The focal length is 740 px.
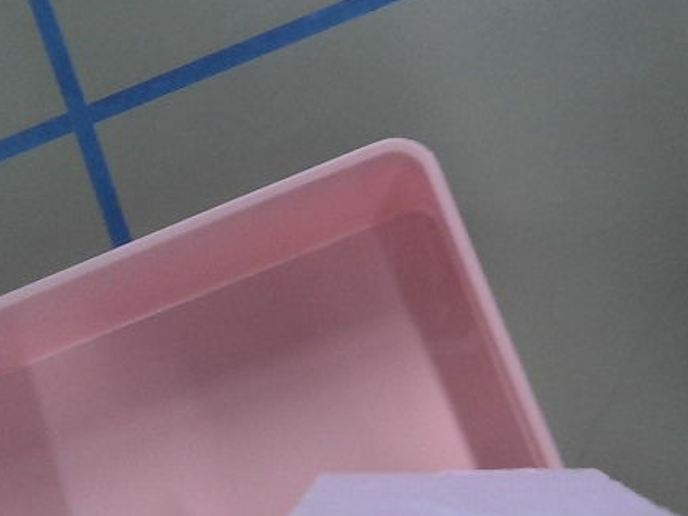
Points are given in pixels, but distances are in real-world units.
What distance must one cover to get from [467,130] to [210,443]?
187 mm

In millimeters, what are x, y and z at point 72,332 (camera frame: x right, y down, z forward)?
(-120, 33, 341)

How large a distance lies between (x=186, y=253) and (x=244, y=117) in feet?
0.339

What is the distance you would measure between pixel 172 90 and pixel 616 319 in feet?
0.766

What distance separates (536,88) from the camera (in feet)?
1.075

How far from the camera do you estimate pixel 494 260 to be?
1.080 ft

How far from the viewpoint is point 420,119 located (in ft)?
1.108

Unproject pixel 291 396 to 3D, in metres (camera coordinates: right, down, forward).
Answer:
(-0.024, 0.063, 0.345)

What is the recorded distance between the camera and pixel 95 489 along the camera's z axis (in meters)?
0.361

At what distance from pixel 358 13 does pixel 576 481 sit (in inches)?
10.62

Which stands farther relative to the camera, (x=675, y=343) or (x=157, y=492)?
(x=157, y=492)

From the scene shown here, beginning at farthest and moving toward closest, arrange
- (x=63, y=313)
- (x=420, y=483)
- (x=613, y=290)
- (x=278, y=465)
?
(x=278, y=465), (x=613, y=290), (x=63, y=313), (x=420, y=483)

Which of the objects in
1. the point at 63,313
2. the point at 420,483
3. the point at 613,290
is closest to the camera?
the point at 420,483

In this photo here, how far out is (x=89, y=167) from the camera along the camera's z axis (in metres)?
0.369

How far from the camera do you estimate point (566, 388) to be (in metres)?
0.322

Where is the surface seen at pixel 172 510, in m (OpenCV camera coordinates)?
(-0.079, 0.117, 0.354)

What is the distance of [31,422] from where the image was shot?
369mm

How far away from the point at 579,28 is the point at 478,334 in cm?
14.6

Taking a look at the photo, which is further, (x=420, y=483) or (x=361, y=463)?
(x=361, y=463)

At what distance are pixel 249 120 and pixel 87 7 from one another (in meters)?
0.102

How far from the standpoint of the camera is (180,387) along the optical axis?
35.5cm

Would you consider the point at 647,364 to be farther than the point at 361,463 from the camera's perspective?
No

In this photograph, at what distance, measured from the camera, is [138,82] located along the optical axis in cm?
36.5
